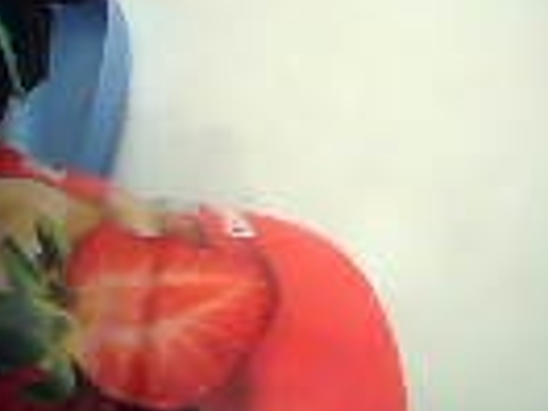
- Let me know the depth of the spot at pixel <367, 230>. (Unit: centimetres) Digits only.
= 11.8
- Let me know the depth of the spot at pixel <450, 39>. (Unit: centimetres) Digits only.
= 9.6
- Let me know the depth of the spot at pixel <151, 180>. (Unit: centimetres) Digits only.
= 17.8
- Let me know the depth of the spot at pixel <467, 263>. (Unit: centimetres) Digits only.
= 10.1
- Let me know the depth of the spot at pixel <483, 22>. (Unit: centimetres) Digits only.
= 8.9
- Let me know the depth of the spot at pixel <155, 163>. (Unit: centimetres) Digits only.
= 17.7
